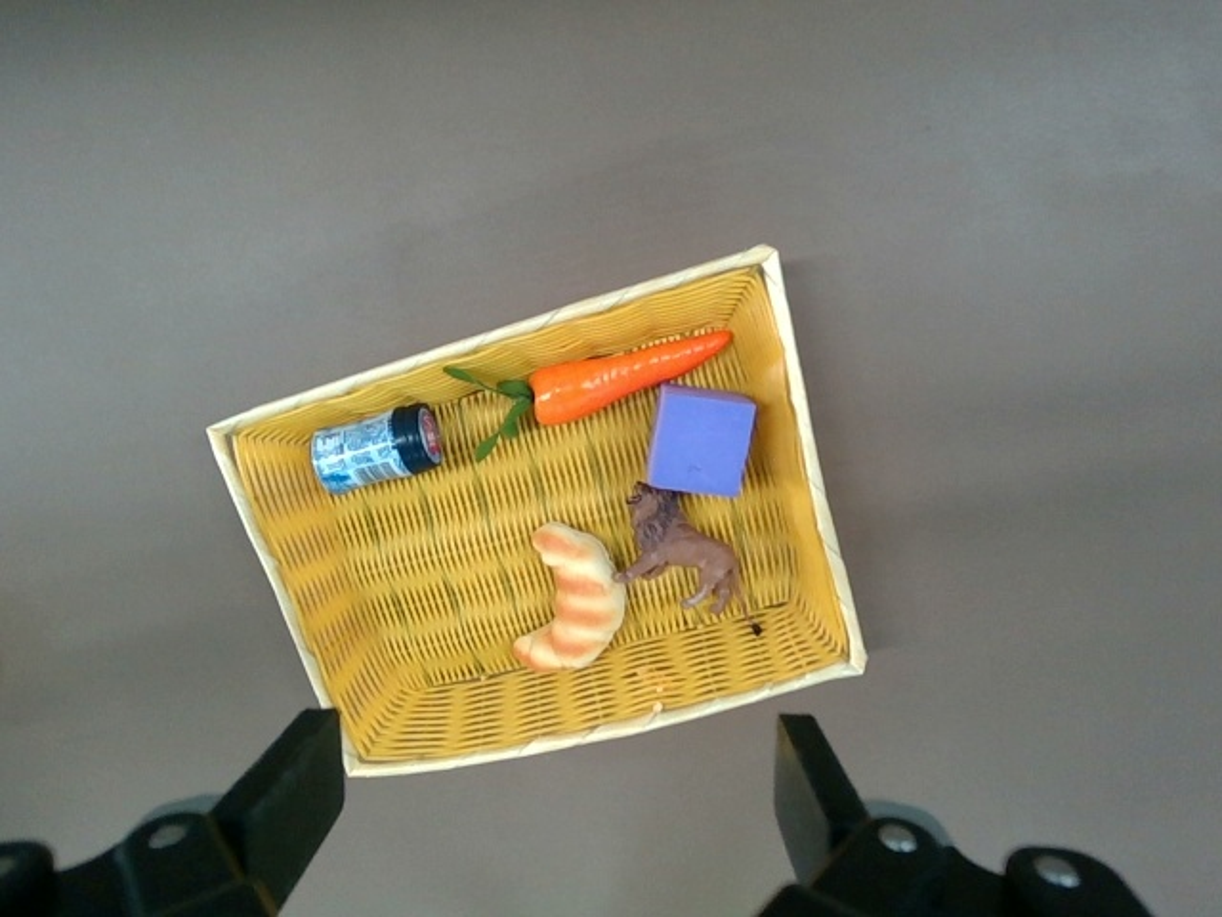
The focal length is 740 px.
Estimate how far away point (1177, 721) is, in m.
0.556
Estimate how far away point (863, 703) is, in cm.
57.0
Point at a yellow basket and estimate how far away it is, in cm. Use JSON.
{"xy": [258, 501], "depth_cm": 51.2}
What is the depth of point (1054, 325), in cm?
50.6
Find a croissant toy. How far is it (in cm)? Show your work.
Pixel: (569, 598)
Edge pixels: (562, 670), (587, 533)
Span in pixels = √((587 - 562)² + (670 - 533)²) = 139 px
Actual span ≈ 10.4 cm
Depth = focal length × actual span / span in pixels = 740 × 10.4 / 139 = 55.4 cm
